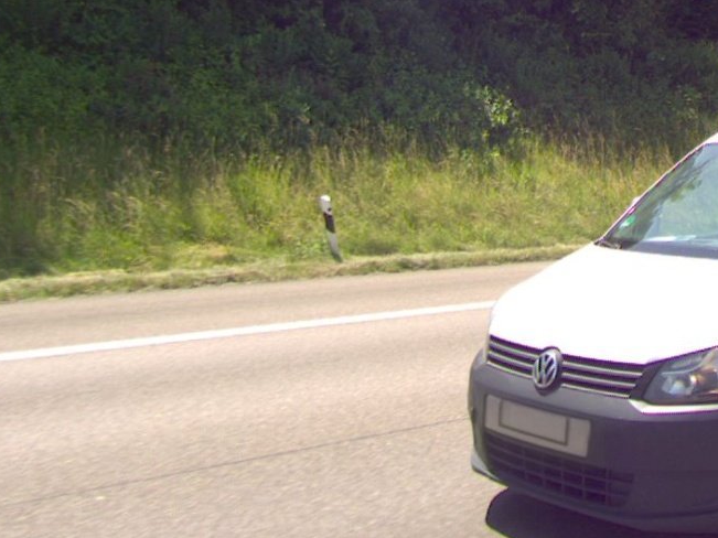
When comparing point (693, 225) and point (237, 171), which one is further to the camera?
point (237, 171)

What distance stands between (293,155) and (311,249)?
4.27 m

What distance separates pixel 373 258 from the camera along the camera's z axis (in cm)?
1467

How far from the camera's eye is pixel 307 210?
17914mm

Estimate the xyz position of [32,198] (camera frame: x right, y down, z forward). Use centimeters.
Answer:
(-438, -96, 1587)

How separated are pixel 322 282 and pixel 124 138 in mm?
6263

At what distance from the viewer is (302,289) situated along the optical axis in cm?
1253

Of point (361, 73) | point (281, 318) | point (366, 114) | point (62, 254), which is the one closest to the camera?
point (281, 318)

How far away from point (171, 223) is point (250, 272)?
3198 millimetres

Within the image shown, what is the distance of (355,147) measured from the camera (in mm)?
20011

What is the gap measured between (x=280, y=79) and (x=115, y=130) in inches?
139

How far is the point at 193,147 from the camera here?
18405mm

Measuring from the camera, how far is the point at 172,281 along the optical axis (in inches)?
519

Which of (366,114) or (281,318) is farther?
(366,114)

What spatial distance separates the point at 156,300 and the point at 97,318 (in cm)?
128

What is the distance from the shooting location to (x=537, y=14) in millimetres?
26654

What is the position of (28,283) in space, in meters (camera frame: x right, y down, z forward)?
(-3.51, 0.12, 12.73)

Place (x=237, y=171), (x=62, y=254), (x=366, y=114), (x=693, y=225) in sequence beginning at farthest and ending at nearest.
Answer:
(x=366, y=114), (x=237, y=171), (x=62, y=254), (x=693, y=225)

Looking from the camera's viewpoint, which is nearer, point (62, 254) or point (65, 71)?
point (62, 254)

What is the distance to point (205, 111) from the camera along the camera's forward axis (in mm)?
18991

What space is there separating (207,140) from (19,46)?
3.30 meters

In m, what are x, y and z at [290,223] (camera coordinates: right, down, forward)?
(-1.00, -0.70, 17.24)

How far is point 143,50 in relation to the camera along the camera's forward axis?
777 inches
